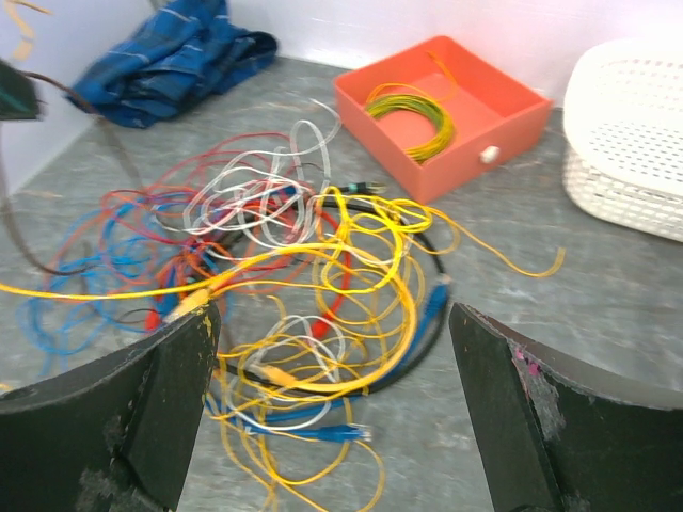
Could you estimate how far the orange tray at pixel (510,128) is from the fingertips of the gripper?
~40.0 centimeters

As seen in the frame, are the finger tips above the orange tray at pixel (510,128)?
no

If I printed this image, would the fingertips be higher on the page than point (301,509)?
yes

